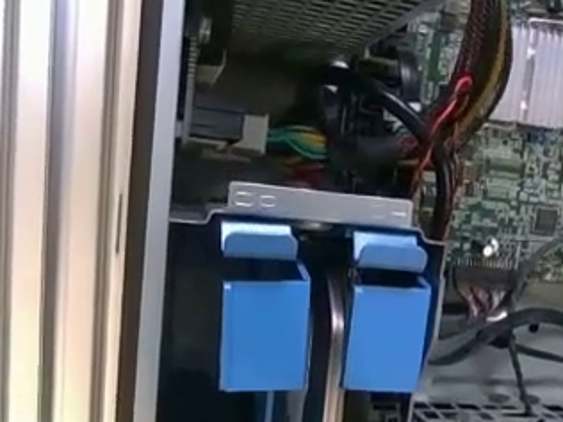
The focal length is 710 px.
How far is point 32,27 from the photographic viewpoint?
30.4 cm

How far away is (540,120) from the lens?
30.9 cm

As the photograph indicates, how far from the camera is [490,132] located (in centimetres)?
31.2

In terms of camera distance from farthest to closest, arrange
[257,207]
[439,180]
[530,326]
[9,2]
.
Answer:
[530,326] → [9,2] → [439,180] → [257,207]

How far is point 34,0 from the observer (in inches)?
11.95

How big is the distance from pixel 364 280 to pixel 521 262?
6.93 inches

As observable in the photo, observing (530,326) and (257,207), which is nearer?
(257,207)

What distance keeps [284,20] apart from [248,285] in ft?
0.313

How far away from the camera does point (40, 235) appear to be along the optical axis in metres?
0.307

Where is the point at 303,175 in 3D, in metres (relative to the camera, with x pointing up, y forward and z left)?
(0.012, 0.248, -0.008)

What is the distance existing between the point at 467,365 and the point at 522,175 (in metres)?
0.093

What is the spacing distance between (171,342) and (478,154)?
0.519ft

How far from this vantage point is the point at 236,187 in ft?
0.526

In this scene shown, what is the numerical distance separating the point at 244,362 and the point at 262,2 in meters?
0.100

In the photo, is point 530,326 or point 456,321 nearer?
point 456,321

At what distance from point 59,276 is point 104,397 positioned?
57 millimetres

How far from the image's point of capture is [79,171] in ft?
1.014

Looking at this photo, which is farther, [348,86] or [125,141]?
[125,141]

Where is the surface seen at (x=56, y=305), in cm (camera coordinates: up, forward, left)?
(-4.1, 30.9, 9.6)

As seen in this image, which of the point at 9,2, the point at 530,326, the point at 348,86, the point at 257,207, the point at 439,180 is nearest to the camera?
the point at 257,207

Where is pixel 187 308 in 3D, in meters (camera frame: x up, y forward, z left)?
(-0.043, 0.309, 0.040)

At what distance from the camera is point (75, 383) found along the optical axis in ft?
1.022

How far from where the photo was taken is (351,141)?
0.255 meters
